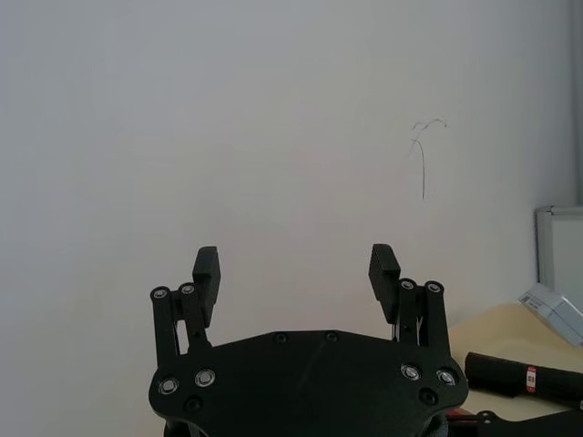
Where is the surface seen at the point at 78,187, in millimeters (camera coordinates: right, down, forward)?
(-224, -37, 374)

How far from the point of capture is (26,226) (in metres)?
0.35

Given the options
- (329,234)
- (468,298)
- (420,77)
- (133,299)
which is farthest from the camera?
(468,298)

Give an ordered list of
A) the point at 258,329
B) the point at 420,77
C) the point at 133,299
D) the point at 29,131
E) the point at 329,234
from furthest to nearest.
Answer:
the point at 420,77, the point at 329,234, the point at 258,329, the point at 133,299, the point at 29,131

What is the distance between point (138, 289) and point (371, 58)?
1.632 feet

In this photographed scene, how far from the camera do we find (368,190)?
59.7 cm

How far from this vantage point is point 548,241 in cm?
91.8

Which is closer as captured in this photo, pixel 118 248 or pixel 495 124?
pixel 118 248

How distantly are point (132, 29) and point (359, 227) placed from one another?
0.41 m

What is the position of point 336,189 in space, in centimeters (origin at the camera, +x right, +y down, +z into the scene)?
(6.9, -5.1, 56.1)

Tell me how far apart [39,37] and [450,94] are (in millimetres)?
671

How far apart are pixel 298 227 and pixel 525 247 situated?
68.6 cm

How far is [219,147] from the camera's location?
0.46 m

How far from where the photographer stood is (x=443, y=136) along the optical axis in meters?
0.70

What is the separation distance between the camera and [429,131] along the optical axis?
67.8 cm

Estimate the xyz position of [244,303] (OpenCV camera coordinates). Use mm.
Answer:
(-63, 108, 480)

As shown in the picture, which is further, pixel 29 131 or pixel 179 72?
pixel 179 72

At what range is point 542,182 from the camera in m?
0.93

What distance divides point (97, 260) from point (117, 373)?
5.14 inches

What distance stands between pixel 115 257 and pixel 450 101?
66.0cm

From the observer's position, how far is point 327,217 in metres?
0.55

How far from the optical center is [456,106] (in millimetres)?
721
